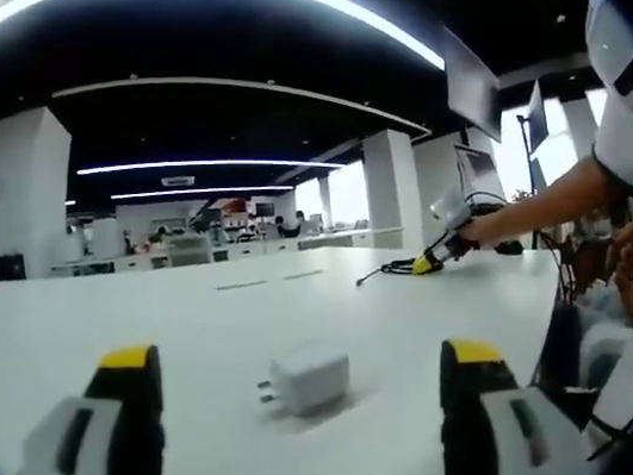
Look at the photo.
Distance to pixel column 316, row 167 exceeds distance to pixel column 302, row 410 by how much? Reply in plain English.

Depth difference is 20.5 ft.

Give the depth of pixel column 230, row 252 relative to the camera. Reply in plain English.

The camera is 8.6 ft from pixel column 230, row 252.

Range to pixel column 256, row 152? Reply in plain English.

Roughly 17.5 ft from the viewpoint.

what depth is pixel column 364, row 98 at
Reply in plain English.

Around 11.8 ft.

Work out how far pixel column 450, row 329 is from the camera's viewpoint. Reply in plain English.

Roughly 0.8 ft.

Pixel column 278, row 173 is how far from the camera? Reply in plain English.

About 21.2 ft from the camera.

